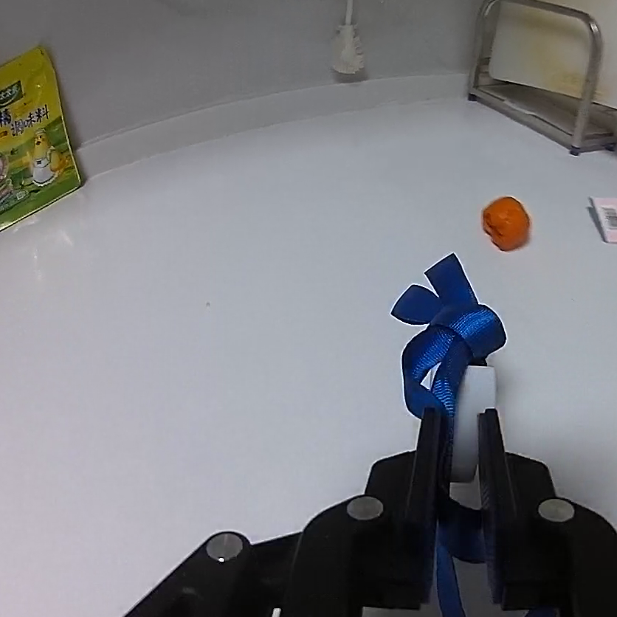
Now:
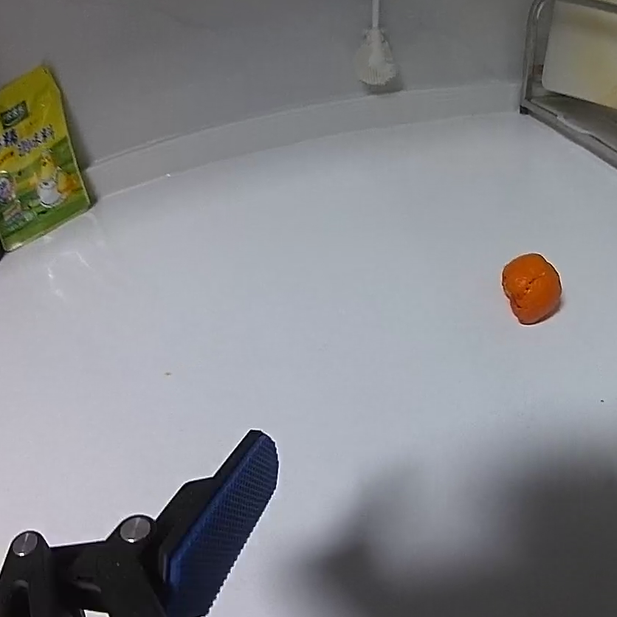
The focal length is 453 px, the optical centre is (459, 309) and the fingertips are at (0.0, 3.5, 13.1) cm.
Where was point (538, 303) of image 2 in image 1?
[515, 232]
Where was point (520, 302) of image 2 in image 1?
[501, 231]
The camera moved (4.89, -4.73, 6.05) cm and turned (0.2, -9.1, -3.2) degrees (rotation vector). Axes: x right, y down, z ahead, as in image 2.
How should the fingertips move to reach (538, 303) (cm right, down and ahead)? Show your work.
Same point in image 1: (515, 232)
Lens distortion: small
With the camera's turn undone = (515, 232) rotated by (-0.2, 9.1, 3.2) degrees = (594, 236)
Shift in y = 236 - 303 = -67 px
Pixels from centre = 236 - 309 = -73 px
Depth = (focal length * move down - pixels from centre * move ahead) / shift = (453 * (-4.73) - (-73) * 6.05) / (-67) = (-2142.69 - (-441.65)) / (-67) = -1701.04 / (-67) = 25.4 cm
Right of the camera = (x - centre x) * depth / focal length = (538 - 459) * 25.4 / 453 = 4.4 cm
Down from the camera = (y - centre y) * depth / focal length = (303 - 309) * 25.4 / 453 = -0.3 cm
Offset = (right, down, depth) - fingertips = (4.4, -0.3, 25.4) - (0.0, 3.5, 13.1) = (4.4, -3.8, 12.3) cm
Between the fingers? no
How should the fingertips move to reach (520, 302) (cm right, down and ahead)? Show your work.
Same point in image 1: (501, 231)
Lens distortion: small
With the camera's turn undone = (501, 231) rotated by (-0.2, 9.1, 3.2) degrees = (580, 235)
Shift in y = 235 - 302 = -67 px
Pixels from centre = 235 - 309 = -74 px
Depth = (focal length * move down - pixels from centre * move ahead) / shift = (453 * (-4.73) - (-74) * 6.05) / (-67) = (-2142.69 - (-447.7)) / (-67) = -1694.99 / (-67) = 25.3 cm
Right of the camera = (x - centre x) * depth / focal length = (520 - 459) * 25.3 / 453 = 3.4 cm
Down from the camera = (y - centre y) * depth / focal length = (302 - 309) * 25.3 / 453 = -0.4 cm
Offset = (right, down, depth) - fingertips = (3.4, -0.4, 25.3) - (0.0, 3.5, 13.1) = (3.4, -3.9, 12.2) cm
Between the fingers? no
